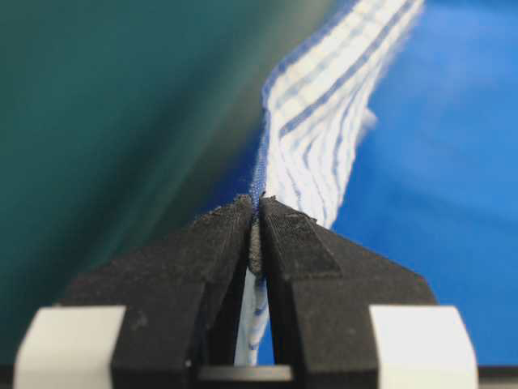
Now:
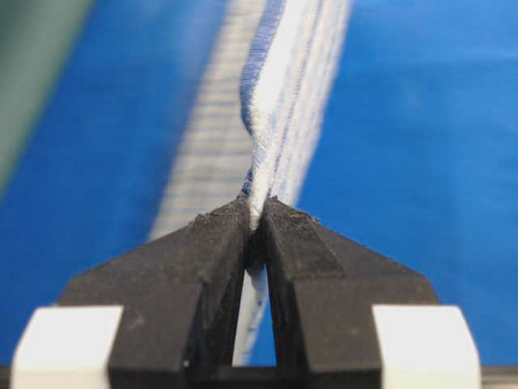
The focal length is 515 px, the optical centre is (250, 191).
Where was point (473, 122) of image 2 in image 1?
out of view
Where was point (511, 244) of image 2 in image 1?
out of view
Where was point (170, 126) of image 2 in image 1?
[362, 227]
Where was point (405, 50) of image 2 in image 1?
out of view
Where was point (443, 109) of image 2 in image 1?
out of view
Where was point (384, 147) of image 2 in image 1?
out of view
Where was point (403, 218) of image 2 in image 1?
out of view
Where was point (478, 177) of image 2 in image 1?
out of view
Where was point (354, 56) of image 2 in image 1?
out of view
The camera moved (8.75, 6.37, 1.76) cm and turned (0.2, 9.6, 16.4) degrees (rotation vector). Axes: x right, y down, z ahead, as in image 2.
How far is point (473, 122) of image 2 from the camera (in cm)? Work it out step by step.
Same point in image 1: out of view, so can't triangulate
Estimated depth: about 32.0 cm
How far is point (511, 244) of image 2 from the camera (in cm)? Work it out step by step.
Same point in image 1: out of view, so can't triangulate
Estimated depth: about 26.2 cm
